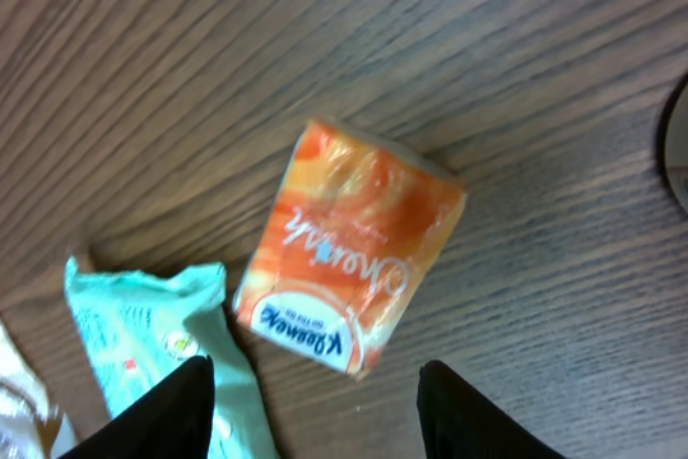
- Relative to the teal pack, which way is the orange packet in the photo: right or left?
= right
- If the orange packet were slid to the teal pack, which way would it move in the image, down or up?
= down
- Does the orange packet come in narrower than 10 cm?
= yep
